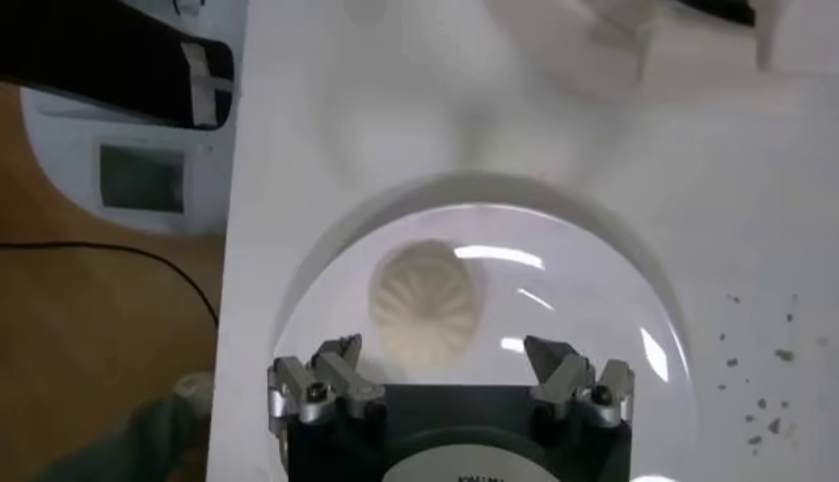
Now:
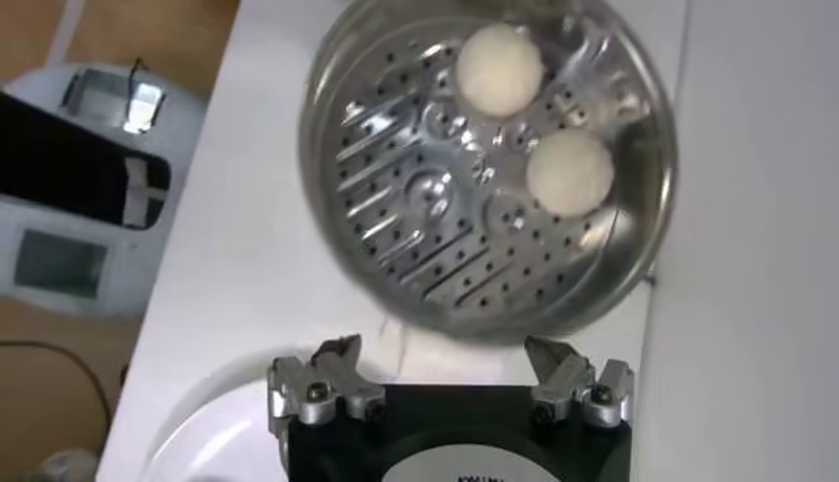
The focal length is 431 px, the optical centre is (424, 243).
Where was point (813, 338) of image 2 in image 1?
out of view
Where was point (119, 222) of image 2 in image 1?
[190, 122]
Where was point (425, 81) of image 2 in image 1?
out of view
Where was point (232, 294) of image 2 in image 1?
[345, 110]
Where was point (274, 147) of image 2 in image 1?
out of view
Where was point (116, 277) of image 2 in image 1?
[198, 186]
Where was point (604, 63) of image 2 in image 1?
out of view
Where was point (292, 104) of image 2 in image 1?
out of view
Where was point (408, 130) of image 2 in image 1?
out of view
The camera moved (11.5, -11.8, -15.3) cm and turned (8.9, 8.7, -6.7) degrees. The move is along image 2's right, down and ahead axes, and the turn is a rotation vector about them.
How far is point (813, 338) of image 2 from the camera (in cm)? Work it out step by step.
In image 1: out of view, so can't triangulate
Estimated depth ≈ 53.2 cm
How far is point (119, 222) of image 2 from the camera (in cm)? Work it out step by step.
In image 1: (190, 122)
Lens distortion: small
Corrected for the turn = (190, 122) rotated by (-8.9, -8.7, 6.7) degrees = (122, 152)
Disparity in y = 152 − 222 = -70 px
Pixels from centre = 152 − 243 = -91 px
Depth = (focal length × move down − pixels from centre × move ahead) / disparity = (431 × (-11.8) − (-91) × (-15.3)) / (-70) = (-5085.8 − 1392.3) / (-70) = -6478.1 / (-70) = 92.5 cm
